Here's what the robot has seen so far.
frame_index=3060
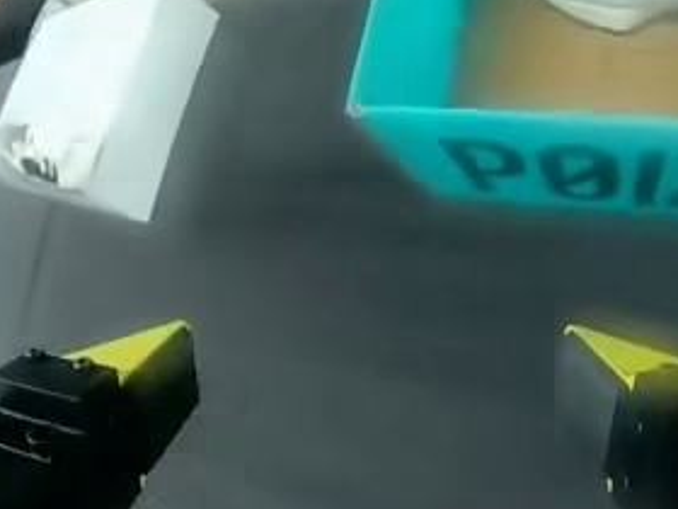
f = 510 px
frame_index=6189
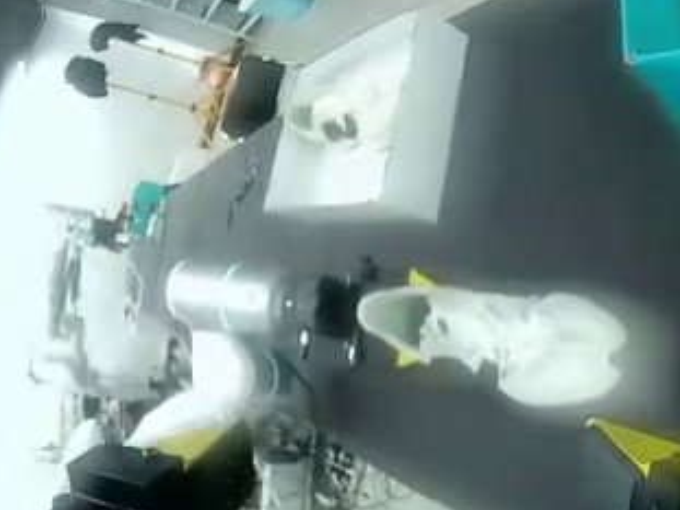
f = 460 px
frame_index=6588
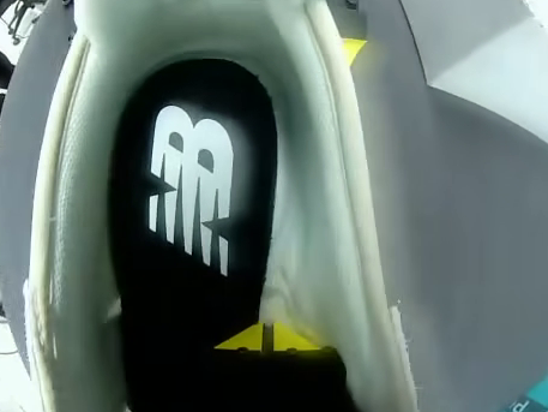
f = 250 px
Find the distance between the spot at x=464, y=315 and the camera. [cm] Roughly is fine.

13 cm

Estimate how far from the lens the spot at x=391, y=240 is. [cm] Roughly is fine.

13 cm

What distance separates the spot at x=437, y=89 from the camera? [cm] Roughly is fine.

13 cm

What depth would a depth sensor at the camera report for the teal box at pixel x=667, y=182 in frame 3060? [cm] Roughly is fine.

27 cm

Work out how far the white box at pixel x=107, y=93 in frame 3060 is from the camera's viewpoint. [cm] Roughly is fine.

54 cm

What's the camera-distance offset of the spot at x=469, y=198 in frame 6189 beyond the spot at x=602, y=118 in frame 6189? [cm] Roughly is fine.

15 cm

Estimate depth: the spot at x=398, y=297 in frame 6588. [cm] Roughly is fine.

13 cm

